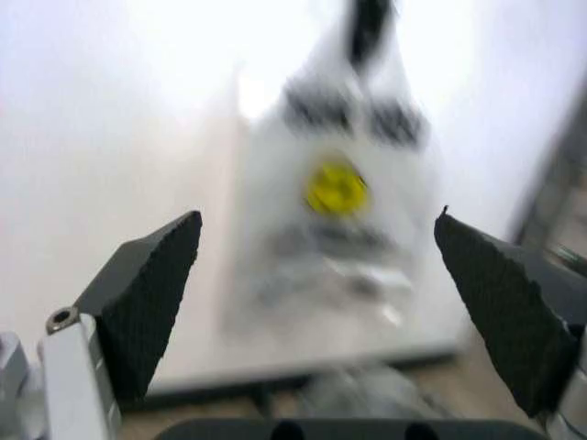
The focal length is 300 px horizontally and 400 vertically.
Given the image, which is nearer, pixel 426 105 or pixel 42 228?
pixel 42 228

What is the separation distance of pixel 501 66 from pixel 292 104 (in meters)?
0.364

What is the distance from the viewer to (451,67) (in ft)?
1.495

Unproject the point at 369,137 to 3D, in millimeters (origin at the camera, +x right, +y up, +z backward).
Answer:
(111, 90, -425)

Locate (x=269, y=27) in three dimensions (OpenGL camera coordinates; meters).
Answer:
(-0.027, 0.177, -0.360)

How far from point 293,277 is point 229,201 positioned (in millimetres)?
135

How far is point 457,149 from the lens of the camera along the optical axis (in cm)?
51.6

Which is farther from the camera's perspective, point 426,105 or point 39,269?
point 426,105

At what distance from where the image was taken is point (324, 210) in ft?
1.466

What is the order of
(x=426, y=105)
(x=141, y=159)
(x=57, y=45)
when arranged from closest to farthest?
(x=57, y=45) < (x=141, y=159) < (x=426, y=105)

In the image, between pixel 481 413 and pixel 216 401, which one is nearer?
pixel 216 401

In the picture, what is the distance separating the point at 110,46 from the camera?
0.320m

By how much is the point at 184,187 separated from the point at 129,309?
33.6 centimetres

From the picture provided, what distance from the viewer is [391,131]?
1.390 feet

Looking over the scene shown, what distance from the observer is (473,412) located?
701 millimetres

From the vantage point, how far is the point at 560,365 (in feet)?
0.240

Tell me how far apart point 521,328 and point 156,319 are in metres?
0.107

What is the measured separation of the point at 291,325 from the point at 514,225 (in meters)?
0.510

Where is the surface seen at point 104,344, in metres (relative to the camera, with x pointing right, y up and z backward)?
(-0.048, -0.023, -0.075)

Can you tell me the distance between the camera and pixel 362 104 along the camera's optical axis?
1.354 ft

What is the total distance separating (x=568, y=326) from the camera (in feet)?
0.232

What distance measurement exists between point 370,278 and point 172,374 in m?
0.351

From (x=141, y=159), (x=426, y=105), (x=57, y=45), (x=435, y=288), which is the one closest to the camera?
(x=57, y=45)
